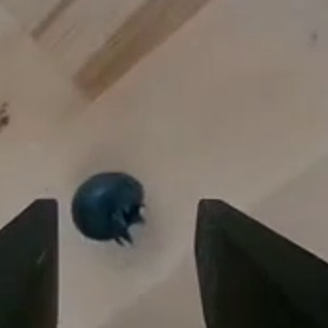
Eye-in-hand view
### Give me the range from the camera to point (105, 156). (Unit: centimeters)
Roughly 13.3 centimeters

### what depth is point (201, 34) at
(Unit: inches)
Roughly 5.0 inches

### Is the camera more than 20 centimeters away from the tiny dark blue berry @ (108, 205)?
No

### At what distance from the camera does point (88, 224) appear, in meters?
Roughly 0.127 meters

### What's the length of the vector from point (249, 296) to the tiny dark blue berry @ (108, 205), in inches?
Roughly 1.9 inches

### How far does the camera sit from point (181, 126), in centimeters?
Roughly 13.3 centimeters

